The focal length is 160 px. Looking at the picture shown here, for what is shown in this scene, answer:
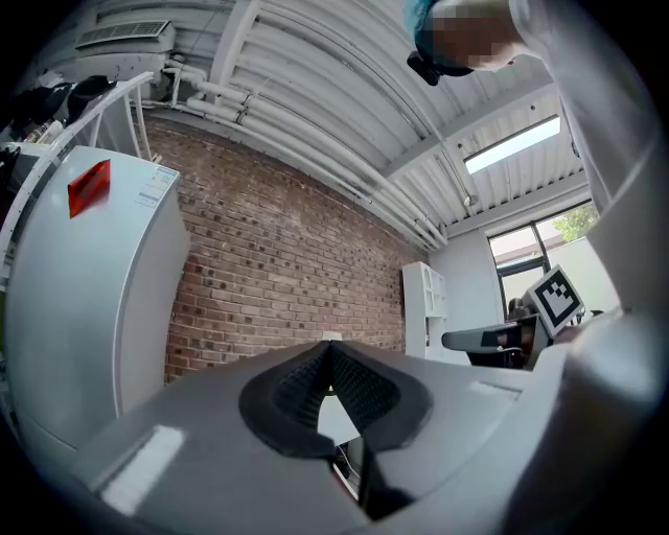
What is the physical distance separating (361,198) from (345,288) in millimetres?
1080

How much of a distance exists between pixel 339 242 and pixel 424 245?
2.29 metres

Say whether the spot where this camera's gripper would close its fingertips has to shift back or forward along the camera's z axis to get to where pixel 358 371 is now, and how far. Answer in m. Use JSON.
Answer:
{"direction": "back", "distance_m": 0.030}

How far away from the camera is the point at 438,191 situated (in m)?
2.03

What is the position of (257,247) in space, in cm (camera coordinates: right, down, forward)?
(-50.2, -13.4, 100.2)

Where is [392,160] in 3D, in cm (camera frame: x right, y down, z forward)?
(72.6, -129.1, 163.0)

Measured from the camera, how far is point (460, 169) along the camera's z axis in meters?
1.38

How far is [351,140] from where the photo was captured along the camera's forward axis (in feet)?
4.67

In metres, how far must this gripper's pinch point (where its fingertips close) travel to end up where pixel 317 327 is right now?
1.10

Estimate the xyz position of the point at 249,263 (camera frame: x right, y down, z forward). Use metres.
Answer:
(-0.530, -0.020, 0.943)

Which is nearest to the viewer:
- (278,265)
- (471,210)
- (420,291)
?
(278,265)

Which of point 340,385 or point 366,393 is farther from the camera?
point 340,385

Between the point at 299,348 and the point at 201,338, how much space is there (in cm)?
95.9

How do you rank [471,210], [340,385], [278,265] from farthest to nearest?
[471,210], [278,265], [340,385]

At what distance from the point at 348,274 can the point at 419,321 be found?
1051mm

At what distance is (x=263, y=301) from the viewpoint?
0.95 metres

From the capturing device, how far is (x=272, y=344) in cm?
90.5

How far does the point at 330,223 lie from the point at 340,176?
51.2 cm

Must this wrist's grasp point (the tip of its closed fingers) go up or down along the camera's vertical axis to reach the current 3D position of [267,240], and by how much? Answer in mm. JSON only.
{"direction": "up", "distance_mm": 237}

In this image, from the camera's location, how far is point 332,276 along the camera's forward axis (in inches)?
52.65

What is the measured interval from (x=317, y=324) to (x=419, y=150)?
199.9 centimetres

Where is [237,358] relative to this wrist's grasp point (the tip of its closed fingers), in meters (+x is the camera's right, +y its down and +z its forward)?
(-0.554, 0.480, 0.649)

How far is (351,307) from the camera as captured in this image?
138.5 centimetres

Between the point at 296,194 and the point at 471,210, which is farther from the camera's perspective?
the point at 471,210

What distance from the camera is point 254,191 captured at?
1068 mm

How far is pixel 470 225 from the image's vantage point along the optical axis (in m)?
2.48

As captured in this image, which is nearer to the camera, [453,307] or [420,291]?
[420,291]
